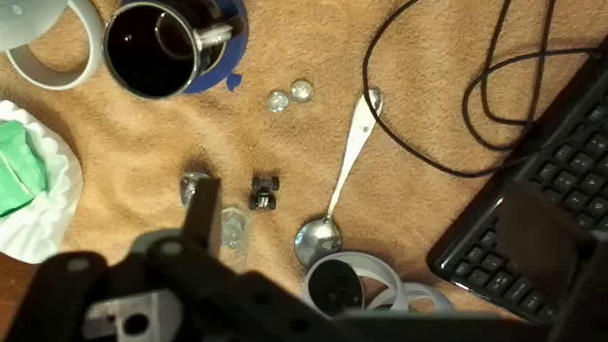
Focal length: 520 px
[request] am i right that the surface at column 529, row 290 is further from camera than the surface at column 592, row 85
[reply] Yes.
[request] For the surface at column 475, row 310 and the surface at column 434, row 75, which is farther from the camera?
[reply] The surface at column 475, row 310 is farther.
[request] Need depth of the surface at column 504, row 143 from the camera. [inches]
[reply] Around 17.9 in.
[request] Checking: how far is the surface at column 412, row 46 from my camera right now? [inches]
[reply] The depth is 16.8 in.
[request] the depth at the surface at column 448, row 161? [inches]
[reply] I'd say 18.1 in.
